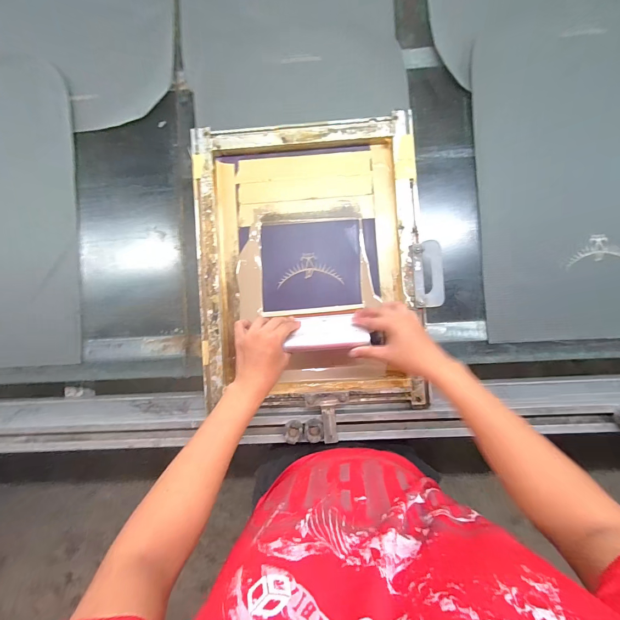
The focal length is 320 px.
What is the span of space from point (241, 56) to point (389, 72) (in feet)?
0.974

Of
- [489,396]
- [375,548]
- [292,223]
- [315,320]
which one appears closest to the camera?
[375,548]

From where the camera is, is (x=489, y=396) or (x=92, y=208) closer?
(x=489, y=396)

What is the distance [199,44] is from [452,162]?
53.9 centimetres

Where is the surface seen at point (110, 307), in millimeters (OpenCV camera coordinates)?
(-409, -5, 653)

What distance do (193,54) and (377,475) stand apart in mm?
799

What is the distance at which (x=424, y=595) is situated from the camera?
217 mm

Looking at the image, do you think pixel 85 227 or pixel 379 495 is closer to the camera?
pixel 379 495

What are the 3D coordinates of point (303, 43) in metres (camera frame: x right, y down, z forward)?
(-0.014, -0.544, 0.649)

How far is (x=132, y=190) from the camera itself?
646 millimetres

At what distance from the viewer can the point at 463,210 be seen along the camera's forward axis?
60.7 cm

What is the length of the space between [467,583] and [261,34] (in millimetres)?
880

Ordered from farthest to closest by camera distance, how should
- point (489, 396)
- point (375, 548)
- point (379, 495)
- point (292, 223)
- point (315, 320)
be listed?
point (292, 223)
point (315, 320)
point (489, 396)
point (379, 495)
point (375, 548)

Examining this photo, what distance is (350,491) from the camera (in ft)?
1.105

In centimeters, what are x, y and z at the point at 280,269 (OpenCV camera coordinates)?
(-5.9, -8.0, 62.7)

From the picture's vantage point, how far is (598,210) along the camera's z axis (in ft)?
2.438

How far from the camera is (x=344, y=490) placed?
335mm

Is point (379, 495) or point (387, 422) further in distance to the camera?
point (387, 422)

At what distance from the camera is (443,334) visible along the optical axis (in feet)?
2.003

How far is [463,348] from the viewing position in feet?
2.004

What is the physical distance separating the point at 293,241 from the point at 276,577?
1.702 feet

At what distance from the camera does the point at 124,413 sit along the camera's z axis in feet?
2.068

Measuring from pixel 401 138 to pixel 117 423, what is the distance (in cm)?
77.1
